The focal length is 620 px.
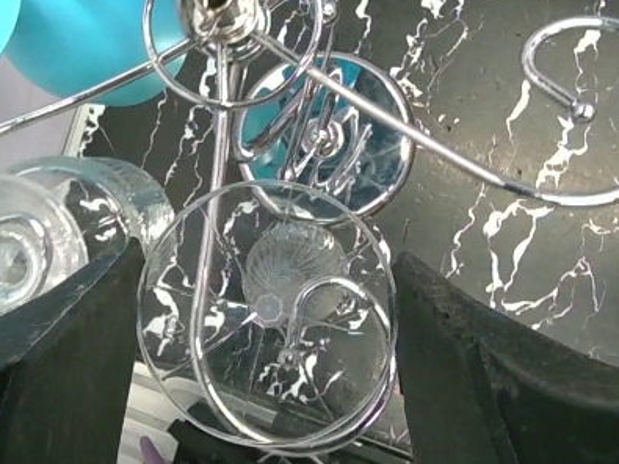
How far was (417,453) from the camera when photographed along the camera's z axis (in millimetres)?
126

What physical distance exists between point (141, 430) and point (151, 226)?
0.35 metres

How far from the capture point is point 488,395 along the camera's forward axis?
0.09m

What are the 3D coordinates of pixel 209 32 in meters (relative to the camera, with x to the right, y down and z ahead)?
(-0.028, -0.055, 0.166)

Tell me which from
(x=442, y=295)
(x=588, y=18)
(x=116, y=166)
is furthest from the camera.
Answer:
(x=588, y=18)

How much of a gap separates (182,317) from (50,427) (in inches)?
2.67

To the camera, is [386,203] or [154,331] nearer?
[154,331]

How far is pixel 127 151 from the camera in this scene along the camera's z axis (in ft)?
1.71

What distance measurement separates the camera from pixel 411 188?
49.2 cm

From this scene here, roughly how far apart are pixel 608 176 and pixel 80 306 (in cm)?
45.9

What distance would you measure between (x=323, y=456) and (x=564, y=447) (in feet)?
1.51

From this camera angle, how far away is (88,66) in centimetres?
26.5

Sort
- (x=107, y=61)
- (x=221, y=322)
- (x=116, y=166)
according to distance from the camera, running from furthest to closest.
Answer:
(x=107, y=61) > (x=116, y=166) > (x=221, y=322)

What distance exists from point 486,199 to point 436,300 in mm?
392

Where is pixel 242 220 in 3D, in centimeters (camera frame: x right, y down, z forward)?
(-1.6, -0.3, 14.4)

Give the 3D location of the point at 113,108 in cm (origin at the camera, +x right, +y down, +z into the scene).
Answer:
(-17.1, -10.7, 52.1)

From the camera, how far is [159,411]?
1.712 ft

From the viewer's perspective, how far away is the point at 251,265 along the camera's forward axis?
0.15 m

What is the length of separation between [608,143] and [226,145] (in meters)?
0.39

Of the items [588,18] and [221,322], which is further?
[588,18]

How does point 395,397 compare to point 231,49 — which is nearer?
point 231,49

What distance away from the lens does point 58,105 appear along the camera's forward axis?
0.18 m

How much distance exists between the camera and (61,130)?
52.6cm
